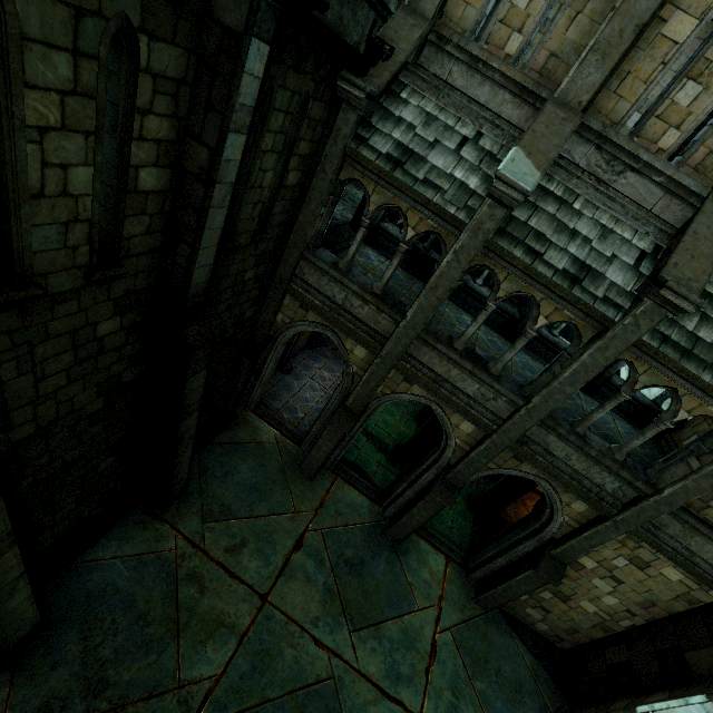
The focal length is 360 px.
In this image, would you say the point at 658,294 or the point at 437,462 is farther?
the point at 437,462

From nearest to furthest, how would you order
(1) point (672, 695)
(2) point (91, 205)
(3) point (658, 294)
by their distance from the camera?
(2) point (91, 205), (3) point (658, 294), (1) point (672, 695)

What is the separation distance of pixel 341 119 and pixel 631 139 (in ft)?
16.9

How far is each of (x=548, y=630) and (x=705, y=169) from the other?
39.3 ft

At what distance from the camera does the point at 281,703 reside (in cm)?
699

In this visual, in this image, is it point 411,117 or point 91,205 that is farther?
point 411,117

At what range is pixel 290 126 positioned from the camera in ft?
19.0

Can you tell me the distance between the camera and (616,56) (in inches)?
230

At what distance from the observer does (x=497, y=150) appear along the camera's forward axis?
268 inches

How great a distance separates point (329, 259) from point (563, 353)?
18.0 ft

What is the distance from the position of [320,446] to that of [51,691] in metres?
6.50

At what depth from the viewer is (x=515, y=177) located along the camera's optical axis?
6.07 m

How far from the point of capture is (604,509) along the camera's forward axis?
8.04 m

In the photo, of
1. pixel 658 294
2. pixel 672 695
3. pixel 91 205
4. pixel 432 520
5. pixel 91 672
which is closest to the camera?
pixel 91 205

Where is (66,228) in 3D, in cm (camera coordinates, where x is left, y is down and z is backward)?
(298, -131, -366)

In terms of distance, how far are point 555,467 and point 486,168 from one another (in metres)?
6.54

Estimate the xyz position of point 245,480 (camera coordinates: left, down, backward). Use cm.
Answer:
(309, 346, -992)

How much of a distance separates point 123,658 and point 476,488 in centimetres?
1199

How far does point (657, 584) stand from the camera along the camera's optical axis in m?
8.41

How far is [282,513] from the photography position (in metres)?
9.74

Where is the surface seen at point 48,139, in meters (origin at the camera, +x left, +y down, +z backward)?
(2.64, -1.86, -3.05)

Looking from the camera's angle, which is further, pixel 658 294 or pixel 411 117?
pixel 411 117

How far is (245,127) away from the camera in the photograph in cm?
429
